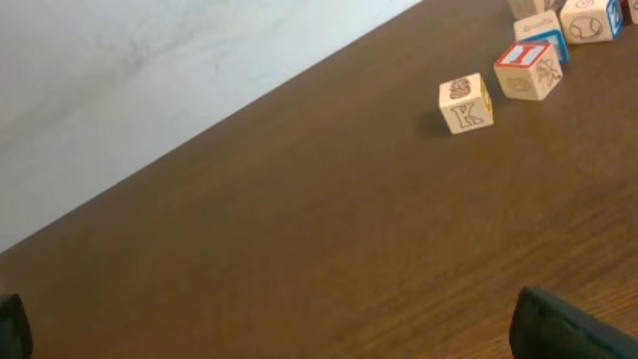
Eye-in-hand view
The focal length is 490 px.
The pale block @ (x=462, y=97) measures 34 mm across.
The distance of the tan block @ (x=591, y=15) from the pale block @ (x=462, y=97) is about 112 mm.
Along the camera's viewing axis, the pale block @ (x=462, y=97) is 355 mm out.
